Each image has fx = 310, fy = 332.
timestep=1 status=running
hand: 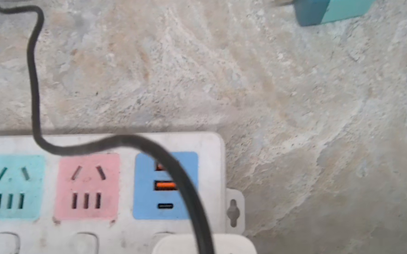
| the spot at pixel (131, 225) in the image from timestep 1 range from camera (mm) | 153 |
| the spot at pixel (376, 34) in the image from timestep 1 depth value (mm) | 218 |
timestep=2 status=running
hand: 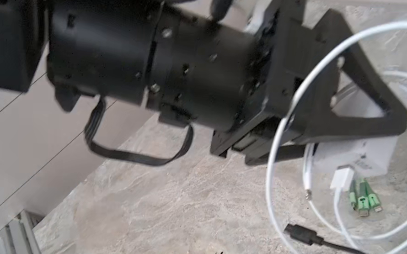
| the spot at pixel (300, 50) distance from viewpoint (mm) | 163 |
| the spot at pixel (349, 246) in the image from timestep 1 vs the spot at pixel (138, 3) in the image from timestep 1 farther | spot at pixel (138, 3) in the image from timestep 1 |
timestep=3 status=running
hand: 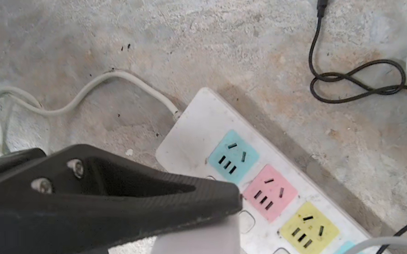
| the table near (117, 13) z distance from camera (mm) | 358 |
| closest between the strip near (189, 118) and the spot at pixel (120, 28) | strip near (189, 118) |
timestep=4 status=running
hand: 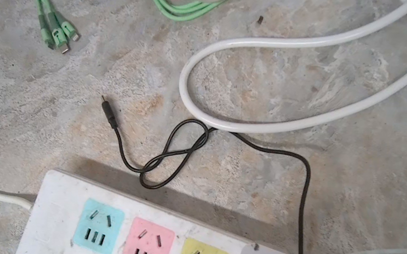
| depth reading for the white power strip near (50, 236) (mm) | 230 |
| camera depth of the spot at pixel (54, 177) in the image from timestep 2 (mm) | 655 |
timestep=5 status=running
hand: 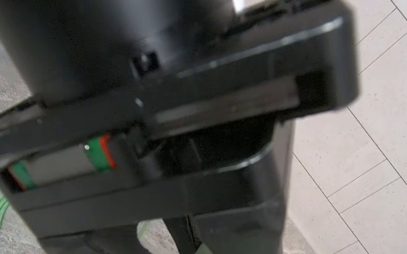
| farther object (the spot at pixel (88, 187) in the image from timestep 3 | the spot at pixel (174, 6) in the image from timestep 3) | spot at pixel (174, 6) in the image from timestep 3 |
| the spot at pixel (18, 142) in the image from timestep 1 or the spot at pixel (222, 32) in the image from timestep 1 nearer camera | spot at pixel (18, 142) in the image from timestep 1 |
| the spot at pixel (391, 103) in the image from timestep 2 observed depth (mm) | 188 |
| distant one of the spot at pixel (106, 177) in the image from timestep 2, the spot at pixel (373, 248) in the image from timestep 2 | spot at pixel (106, 177) in the image from timestep 2 |
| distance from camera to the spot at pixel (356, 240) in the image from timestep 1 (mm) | 170 |
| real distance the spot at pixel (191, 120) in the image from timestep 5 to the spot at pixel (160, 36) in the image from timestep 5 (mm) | 16 |
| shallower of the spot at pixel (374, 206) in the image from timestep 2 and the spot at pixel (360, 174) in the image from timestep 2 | spot at pixel (360, 174) in the image from timestep 2 |
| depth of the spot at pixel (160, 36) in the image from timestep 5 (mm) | 65 |
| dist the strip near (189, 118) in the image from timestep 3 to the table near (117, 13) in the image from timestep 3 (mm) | 150 |
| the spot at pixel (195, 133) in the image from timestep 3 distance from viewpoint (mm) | 278 |
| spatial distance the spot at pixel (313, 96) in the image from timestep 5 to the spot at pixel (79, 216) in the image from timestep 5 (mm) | 59 |
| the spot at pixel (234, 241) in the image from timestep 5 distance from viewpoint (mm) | 68 |
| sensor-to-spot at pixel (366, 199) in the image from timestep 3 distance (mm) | 252 |
